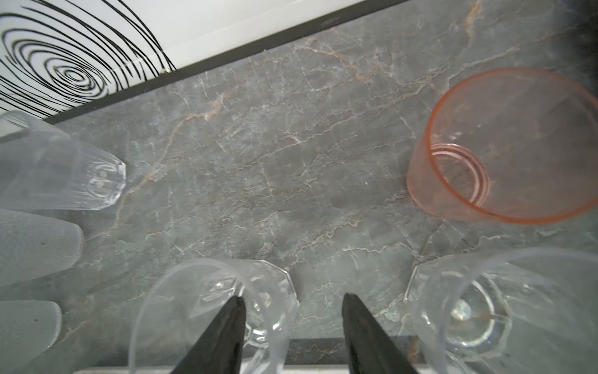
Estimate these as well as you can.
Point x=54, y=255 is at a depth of 9.0 inches.
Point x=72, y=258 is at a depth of 9.8 inches.
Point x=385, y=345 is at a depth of 2.5 inches.
